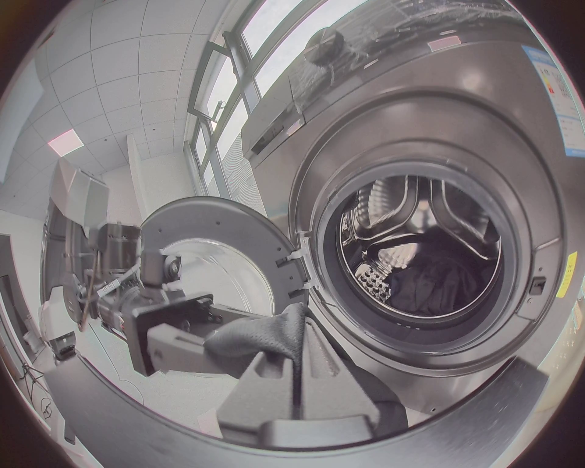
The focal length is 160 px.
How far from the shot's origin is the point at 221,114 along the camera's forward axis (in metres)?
1.705

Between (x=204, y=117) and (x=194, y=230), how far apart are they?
9.175 feet

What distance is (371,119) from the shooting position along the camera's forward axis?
14.6cm

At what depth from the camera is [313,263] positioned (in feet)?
1.091

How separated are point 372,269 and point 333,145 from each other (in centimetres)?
47.1

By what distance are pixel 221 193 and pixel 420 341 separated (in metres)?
2.726

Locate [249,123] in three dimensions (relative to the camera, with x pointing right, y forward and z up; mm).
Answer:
(-97, 305, 247)

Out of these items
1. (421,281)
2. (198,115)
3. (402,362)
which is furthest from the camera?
(198,115)

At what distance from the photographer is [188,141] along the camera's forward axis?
2.866 meters

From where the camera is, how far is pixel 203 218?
0.281m

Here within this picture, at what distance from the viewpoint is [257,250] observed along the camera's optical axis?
30.2cm

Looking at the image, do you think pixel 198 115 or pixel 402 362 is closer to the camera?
pixel 402 362

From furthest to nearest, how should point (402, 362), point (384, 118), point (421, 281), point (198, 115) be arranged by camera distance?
point (198, 115) > point (421, 281) > point (402, 362) > point (384, 118)

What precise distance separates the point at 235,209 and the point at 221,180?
8.026 ft

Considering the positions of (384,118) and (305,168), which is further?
(305,168)

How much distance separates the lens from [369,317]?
0.293 meters

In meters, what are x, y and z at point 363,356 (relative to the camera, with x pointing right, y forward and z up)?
(0.172, 0.305, -0.299)

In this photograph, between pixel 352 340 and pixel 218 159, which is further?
pixel 218 159

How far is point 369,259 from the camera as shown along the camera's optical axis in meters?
0.549

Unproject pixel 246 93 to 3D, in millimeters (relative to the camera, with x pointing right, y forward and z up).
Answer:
(-447, 1156, 1329)

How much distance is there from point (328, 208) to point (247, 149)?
239 mm

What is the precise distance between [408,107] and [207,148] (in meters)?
2.931

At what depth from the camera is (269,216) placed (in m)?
0.392
